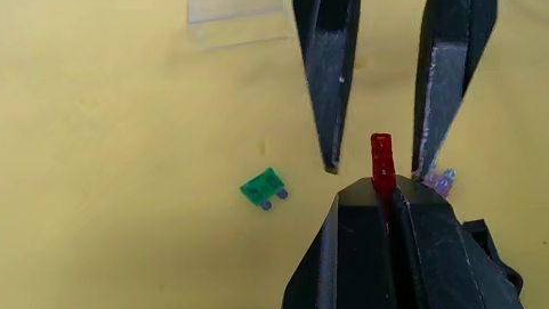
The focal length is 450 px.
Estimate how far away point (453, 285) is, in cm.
6.3
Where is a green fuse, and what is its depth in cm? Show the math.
Location: (263, 186)
Endpoints: (251, 200), (280, 180)
Span in pixels = √((280 − 251)² + (200 − 180)²) = 35 px
True span ≈ 1.7 cm
Depth = focal length × true span / span in pixels = 450 × 1.7 / 35 = 21.9 cm
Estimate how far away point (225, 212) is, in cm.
21.1
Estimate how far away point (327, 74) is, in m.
0.100
